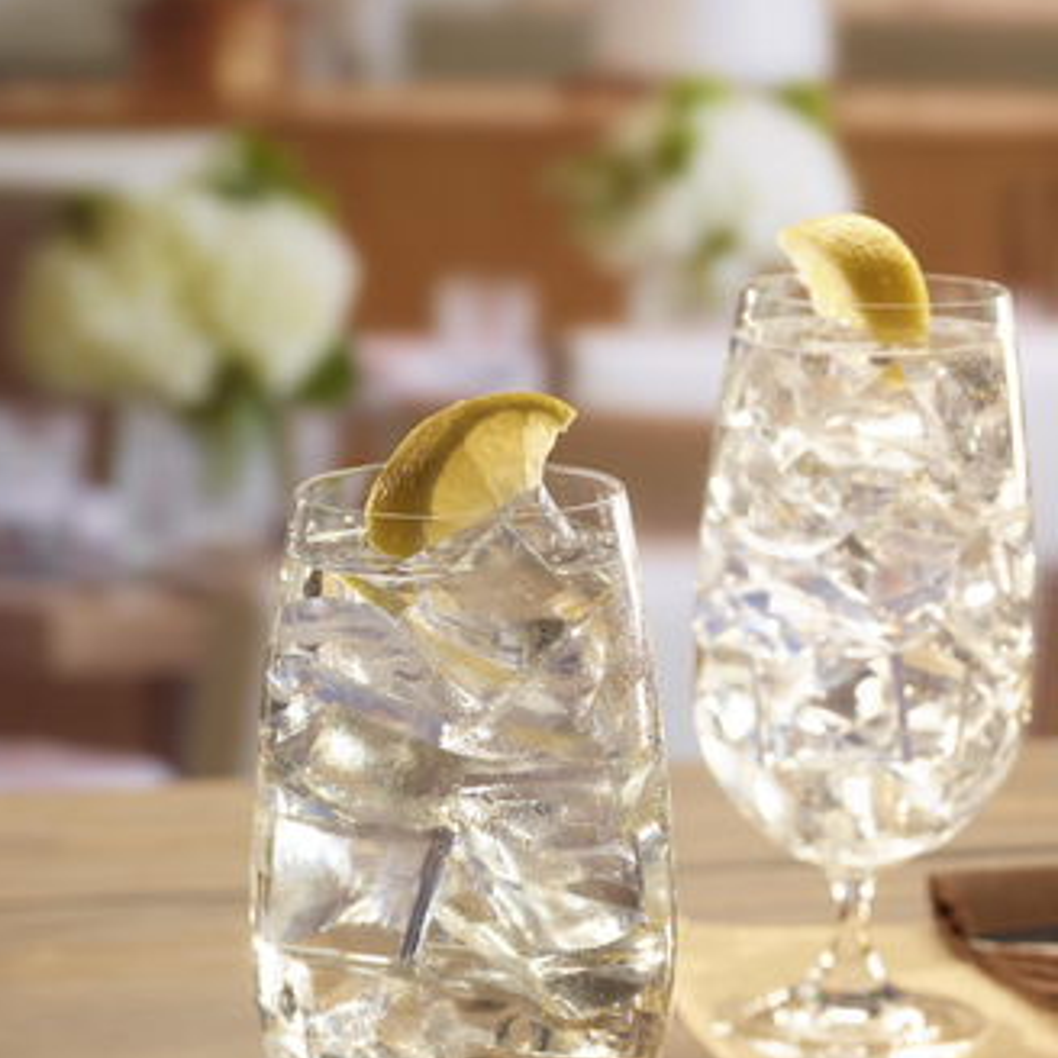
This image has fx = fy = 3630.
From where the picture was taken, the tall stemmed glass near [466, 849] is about 69 cm away.
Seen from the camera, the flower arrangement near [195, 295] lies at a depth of 266 cm.
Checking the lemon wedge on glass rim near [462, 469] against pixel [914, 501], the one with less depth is the lemon wedge on glass rim near [462, 469].
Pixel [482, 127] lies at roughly 345 cm from the camera.
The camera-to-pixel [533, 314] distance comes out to 346 cm.
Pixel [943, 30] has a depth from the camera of 362 cm.
